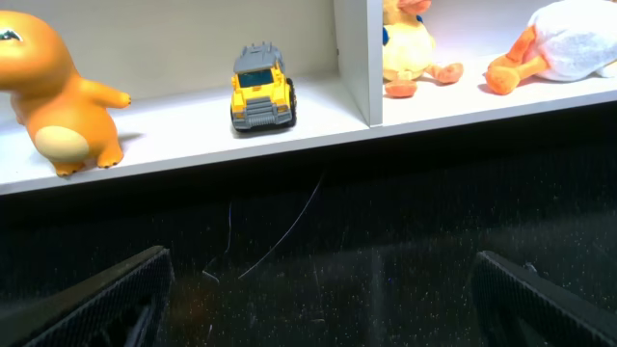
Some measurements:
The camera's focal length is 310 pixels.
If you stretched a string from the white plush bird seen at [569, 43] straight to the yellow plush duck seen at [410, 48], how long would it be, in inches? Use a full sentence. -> The white plush bird seen at [569, 43] and the yellow plush duck seen at [410, 48] are 5.5 inches apart.
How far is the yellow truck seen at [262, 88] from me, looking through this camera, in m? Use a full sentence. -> The yellow truck seen at [262, 88] sits 0.294 metres from the camera.
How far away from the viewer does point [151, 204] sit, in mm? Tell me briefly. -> The depth of point [151, 204] is 407 millimetres.
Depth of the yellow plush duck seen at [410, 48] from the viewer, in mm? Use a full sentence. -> The yellow plush duck seen at [410, 48] appears at a camera distance of 344 millimetres.
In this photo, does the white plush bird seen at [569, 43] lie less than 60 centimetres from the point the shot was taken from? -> Yep
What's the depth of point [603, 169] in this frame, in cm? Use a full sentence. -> Relative to the camera, point [603, 169] sits at a depth of 35.0 centimetres.
